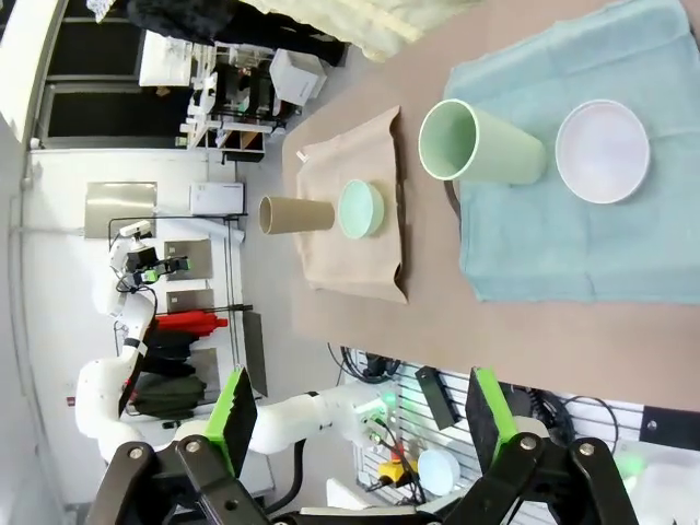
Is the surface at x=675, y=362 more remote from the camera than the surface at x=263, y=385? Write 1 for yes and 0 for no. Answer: 0
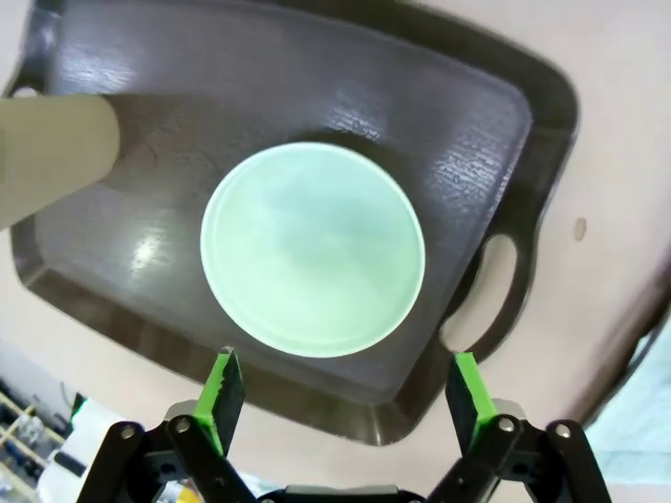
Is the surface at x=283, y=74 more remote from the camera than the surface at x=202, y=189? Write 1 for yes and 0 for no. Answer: 0
